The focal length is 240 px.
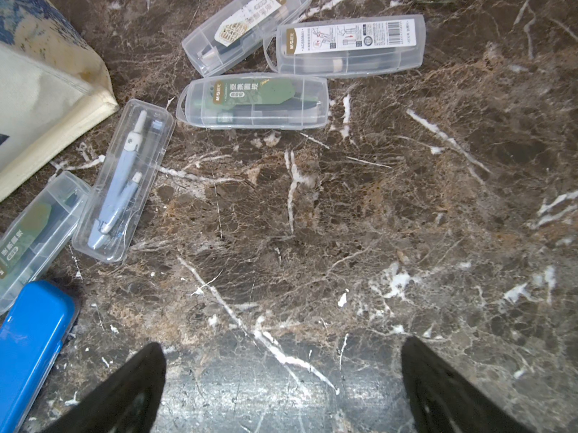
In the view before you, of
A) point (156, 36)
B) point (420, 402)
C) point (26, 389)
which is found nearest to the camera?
point (420, 402)

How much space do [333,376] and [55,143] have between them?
0.316 m

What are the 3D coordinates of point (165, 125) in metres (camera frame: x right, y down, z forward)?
(-0.113, -0.077, 0.217)

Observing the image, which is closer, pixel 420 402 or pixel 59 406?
pixel 420 402

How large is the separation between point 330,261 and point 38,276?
0.265 meters

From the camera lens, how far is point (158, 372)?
0.090 meters

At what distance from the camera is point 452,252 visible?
205 mm

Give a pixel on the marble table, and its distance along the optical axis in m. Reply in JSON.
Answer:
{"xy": [385, 224], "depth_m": 0.210}

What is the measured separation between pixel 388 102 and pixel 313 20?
10.7 centimetres

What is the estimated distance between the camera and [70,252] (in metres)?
0.223

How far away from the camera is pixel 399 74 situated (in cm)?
22.5

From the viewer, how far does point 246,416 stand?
0.199 metres

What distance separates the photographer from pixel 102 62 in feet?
0.786

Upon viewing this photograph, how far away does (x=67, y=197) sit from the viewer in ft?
0.696

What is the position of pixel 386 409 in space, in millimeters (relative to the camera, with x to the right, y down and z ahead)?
(76, 142, 194)

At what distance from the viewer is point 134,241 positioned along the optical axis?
22.1cm

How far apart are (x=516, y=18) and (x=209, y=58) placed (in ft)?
0.916
